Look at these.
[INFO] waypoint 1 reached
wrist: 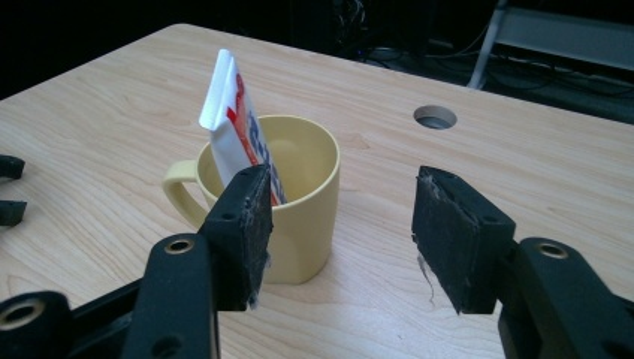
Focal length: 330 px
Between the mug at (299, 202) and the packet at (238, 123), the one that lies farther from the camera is the mug.
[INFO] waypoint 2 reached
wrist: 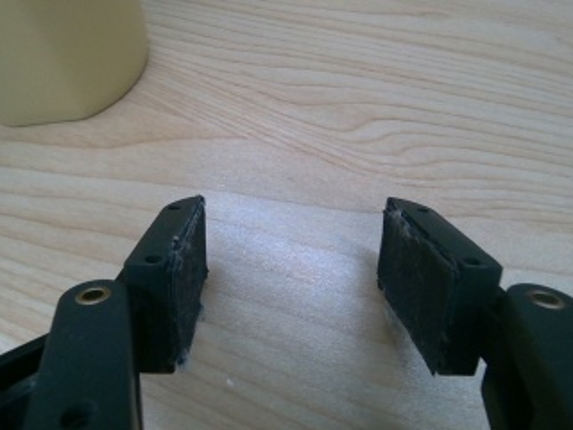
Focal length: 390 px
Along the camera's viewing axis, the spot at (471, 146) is 134 millimeters out.
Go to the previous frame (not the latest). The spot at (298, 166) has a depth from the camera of 247 millimeters.
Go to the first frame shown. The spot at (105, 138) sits 389 millimeters from the camera.
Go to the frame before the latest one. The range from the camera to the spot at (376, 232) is 274 millimeters.
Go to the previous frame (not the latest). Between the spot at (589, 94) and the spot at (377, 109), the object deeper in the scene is the spot at (589, 94).
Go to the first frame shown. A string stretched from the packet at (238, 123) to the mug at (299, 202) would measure 53 millimeters.
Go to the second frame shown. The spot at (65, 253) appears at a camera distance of 111 millimeters.
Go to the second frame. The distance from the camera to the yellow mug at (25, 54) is 113 millimeters.
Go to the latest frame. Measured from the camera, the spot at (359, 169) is 128 millimeters away.
